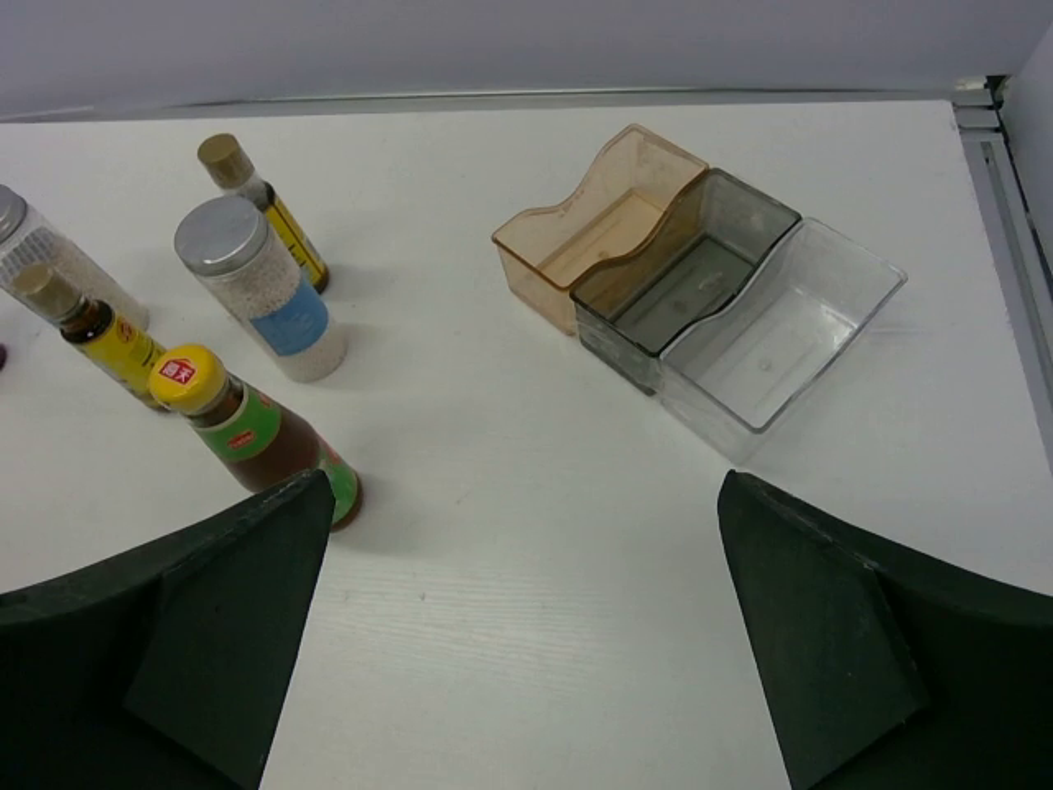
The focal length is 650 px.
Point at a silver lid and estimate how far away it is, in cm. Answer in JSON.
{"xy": [221, 234], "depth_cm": 40.0}
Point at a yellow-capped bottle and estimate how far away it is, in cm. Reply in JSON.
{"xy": [260, 440], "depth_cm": 34.3}
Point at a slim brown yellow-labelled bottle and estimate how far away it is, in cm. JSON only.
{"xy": [221, 152], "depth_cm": 43.5}
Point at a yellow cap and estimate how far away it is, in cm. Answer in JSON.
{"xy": [188, 377], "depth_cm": 30.0}
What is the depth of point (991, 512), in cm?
40.4
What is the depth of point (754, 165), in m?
0.565
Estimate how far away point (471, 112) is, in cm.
64.8
